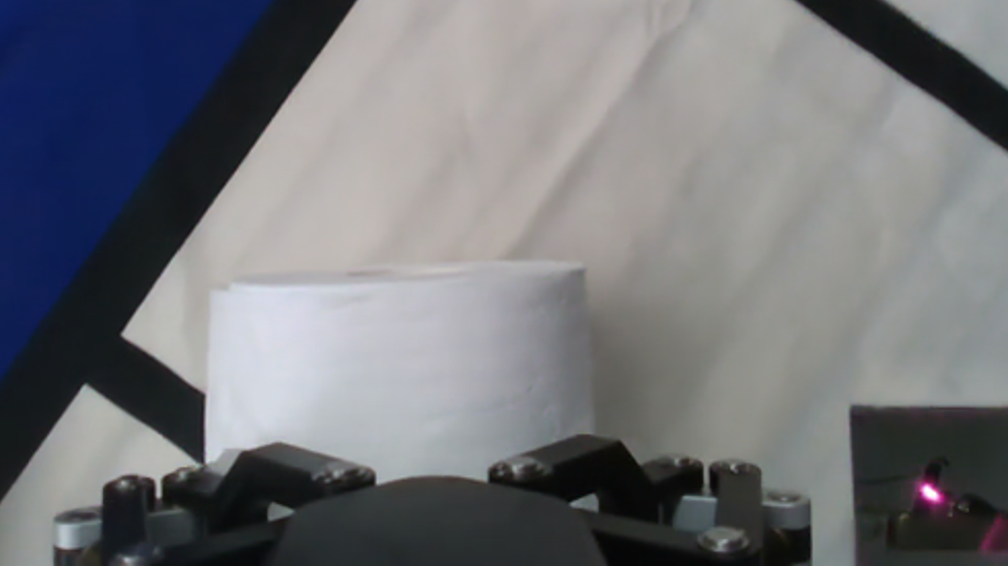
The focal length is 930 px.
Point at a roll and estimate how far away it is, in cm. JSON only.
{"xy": [408, 369], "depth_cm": 23.7}
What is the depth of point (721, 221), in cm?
34.9
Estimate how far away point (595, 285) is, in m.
0.346
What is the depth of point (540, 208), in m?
0.346
